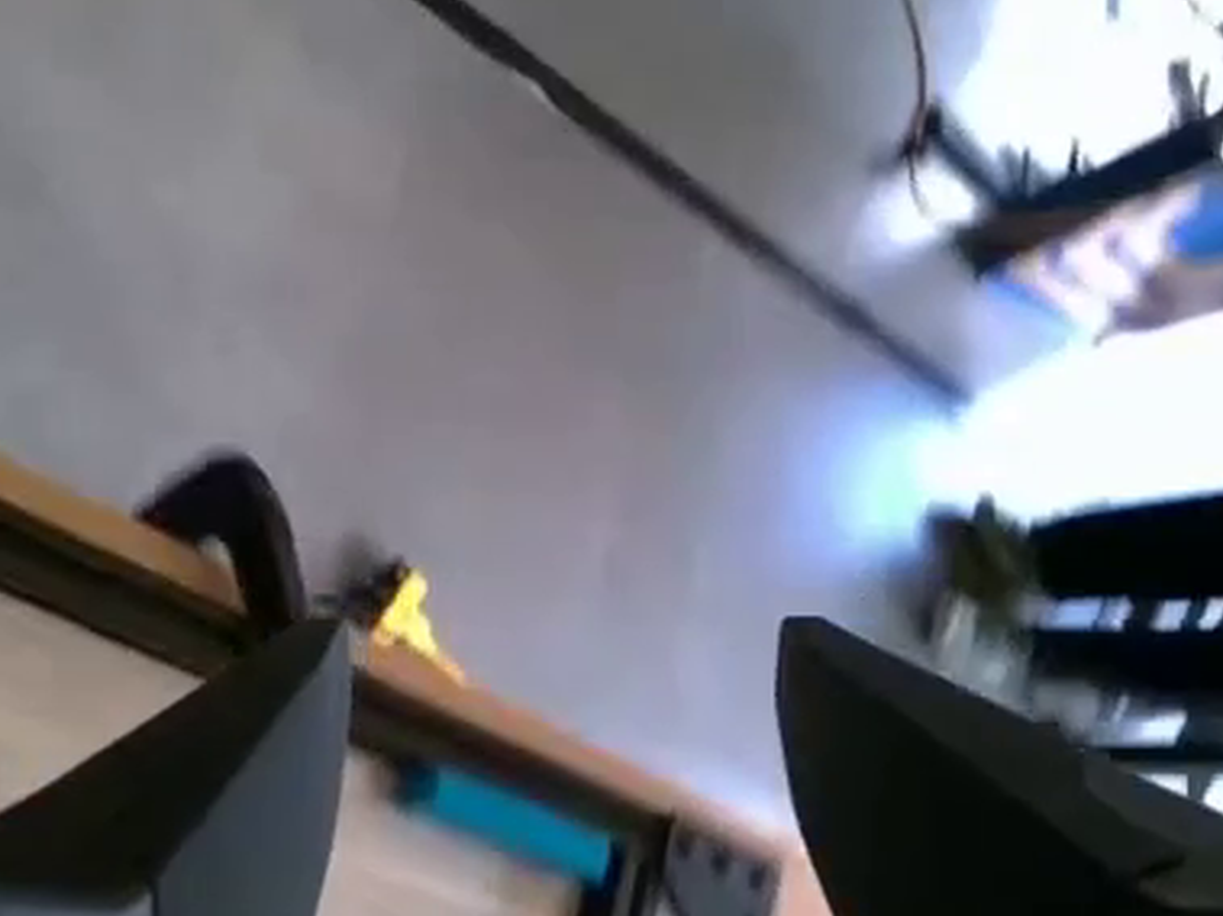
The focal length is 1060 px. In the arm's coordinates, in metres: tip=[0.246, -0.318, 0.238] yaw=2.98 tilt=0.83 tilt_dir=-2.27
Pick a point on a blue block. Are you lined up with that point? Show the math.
Blue block: pixel (482, 817)
Where the gripper would land if lowered vertically: (90, 791)
Error right in the picture: about 0.126 m
Error up in the picture: about -0.005 m
Picture right, in the arm's axes = (cos(yaw), sin(yaw)) = (cos(2.98), sin(2.98)) = (-0.987, 0.161)
Picture up, in the arm's axes = (-sin(yaw), cos(yaw)) = (-0.161, -0.987)
Move = error right * picture right + error up * picture up = 0.126 * (-0.987, 0.161) + (-0.005) * (-0.161, -0.987) = (-0.124, 0.025) m
New position = tip + move = (0.246, -0.318) + (-0.124, 0.025) = (0.122, -0.293) m
Distance to move = sqrt((-0.124)^2 + 0.025^2) = 0.126 m
Lined up (within 0.02 m)? 0.126 >= 0.02, so no
